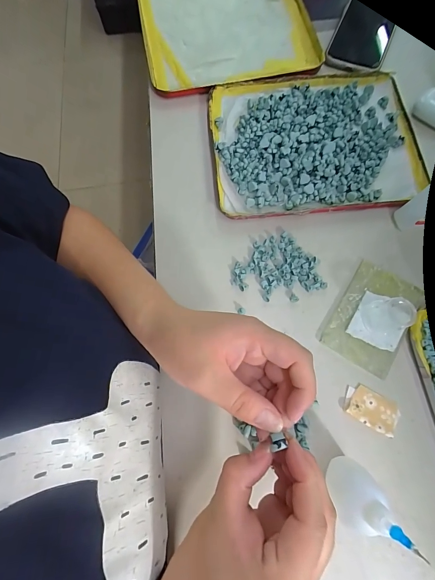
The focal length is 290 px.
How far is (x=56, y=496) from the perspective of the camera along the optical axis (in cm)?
16.1

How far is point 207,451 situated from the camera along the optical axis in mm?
271

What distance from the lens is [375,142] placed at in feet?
1.173

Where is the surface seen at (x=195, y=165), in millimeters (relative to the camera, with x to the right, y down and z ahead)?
(-28, -161, 370)

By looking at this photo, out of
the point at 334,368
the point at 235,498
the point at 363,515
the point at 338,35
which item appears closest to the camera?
the point at 235,498

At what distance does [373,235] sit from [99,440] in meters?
0.332

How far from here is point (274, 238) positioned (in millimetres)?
329

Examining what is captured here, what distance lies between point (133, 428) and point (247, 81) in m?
0.436

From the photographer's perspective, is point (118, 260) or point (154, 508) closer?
point (154, 508)

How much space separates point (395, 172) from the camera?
1.154ft

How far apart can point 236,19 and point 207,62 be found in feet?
0.304

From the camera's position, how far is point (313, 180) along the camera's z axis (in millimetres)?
336

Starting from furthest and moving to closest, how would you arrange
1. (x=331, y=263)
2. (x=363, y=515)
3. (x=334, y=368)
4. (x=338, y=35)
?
(x=338, y=35), (x=331, y=263), (x=334, y=368), (x=363, y=515)

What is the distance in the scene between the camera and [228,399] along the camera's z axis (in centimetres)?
18.0

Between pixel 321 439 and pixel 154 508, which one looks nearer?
pixel 154 508

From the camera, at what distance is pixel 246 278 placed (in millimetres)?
316

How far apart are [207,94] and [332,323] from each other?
34.4 centimetres

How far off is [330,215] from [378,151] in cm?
10.8

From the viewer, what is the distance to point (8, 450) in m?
0.149

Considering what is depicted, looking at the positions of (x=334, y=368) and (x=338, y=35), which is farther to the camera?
(x=338, y=35)

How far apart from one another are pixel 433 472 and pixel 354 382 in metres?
0.098

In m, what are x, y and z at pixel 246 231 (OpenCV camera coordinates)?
(0.034, -0.069, 0.339)

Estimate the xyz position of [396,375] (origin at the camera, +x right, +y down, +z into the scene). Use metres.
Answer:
(0.177, 0.085, 0.288)
